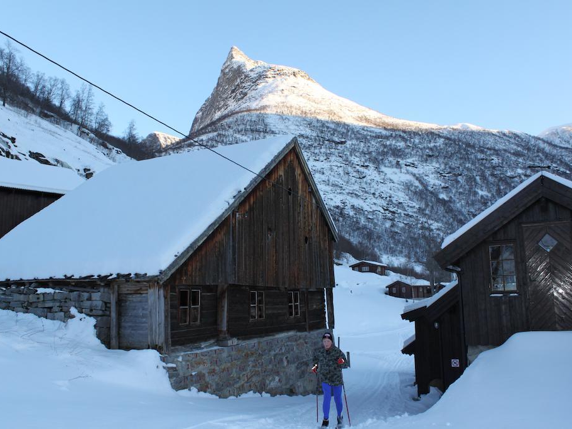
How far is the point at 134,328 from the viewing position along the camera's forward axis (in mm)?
13037

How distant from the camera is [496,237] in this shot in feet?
41.2

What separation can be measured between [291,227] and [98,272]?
845 cm

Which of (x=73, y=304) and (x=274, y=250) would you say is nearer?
(x=73, y=304)

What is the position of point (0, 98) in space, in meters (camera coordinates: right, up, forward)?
(-43.36, 17.58, 74.56)

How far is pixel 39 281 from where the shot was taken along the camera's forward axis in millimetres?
14447

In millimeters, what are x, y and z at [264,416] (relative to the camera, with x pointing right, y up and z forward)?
(-491, -4523, 10813)

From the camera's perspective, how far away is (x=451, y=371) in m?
16.0

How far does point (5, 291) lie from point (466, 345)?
14.0 metres

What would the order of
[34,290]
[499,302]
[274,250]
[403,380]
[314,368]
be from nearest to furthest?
[314,368] < [499,302] < [34,290] < [274,250] < [403,380]

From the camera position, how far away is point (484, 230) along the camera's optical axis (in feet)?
40.8

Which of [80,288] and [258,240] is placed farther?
[258,240]

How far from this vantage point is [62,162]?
185ft

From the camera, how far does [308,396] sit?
1900 centimetres

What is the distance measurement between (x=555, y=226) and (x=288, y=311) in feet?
36.9

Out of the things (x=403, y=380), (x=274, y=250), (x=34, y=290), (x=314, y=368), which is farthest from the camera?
(x=403, y=380)

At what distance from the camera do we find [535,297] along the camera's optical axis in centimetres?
1198

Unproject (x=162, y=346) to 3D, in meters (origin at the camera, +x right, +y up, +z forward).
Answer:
(-3.18, -3.41, 12.55)

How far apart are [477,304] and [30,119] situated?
245 feet

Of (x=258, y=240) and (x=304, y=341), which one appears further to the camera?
(x=304, y=341)

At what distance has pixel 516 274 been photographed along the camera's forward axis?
483 inches

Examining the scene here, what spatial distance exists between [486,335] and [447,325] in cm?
394

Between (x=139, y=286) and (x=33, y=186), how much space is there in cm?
1675
